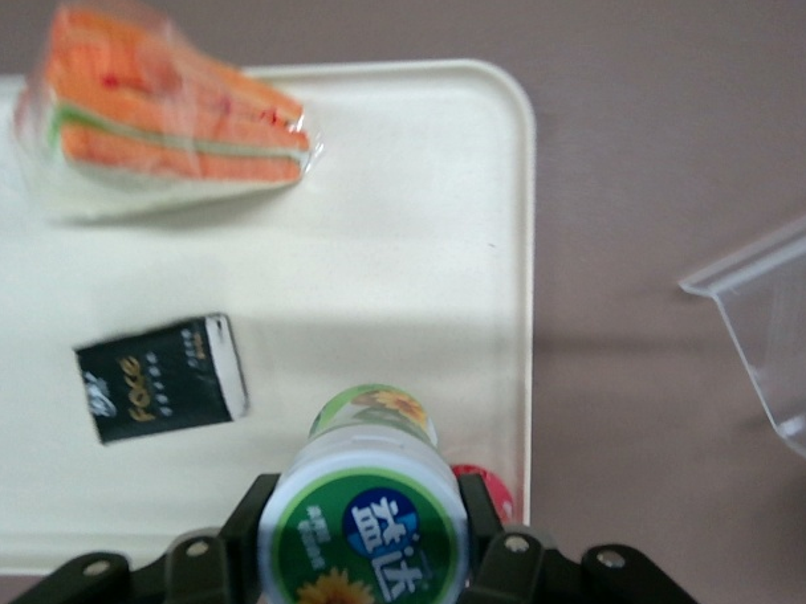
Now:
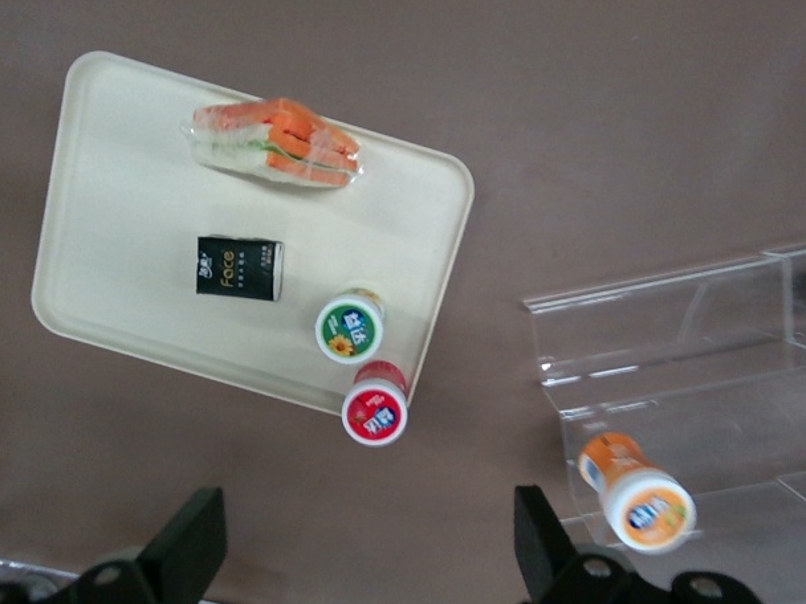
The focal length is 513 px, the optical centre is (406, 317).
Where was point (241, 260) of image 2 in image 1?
[154, 367]
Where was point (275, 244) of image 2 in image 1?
[205, 321]
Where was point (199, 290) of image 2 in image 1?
[106, 440]
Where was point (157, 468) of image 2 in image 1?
out of view
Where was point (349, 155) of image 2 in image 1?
[290, 125]
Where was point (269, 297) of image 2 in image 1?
[223, 416]
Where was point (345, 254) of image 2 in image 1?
[336, 300]
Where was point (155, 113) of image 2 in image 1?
out of view
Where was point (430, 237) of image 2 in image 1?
[475, 223]
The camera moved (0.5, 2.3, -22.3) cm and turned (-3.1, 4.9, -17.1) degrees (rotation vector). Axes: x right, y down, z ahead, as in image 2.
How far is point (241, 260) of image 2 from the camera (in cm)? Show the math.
Same point in image 1: (154, 367)
Lens distortion: small
Without the rotation = (154, 367) rotated by (3.1, -4.9, 17.1) degrees = (98, 255)
Shift in x = 98 - 241 = -143 px
Pixels from centre = 98 - 406 = -308 px
Depth = (focal length * move right - pixels from centre * move ahead) / shift = (513 * 0.5 - (-308) * (-22.3)) / (-143) = (256.5 - 6868.4) / (-143) = -6611.9 / (-143) = 46.2 cm
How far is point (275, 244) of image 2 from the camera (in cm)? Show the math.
Same point in image 1: (205, 321)
Lens distortion: small
Without the rotation = (205, 321) rotated by (3.1, -4.9, 17.1) degrees = (165, 225)
Shift in x = 165 - 275 = -110 px
Pixels from centre = 165 - 406 = -241 px
Depth = (focal length * move right - pixels from centre * move ahead) / shift = (513 * 0.5 - (-241) * (-22.3)) / (-110) = (256.5 - 5374.3) / (-110) = -5117.8 / (-110) = 46.5 cm
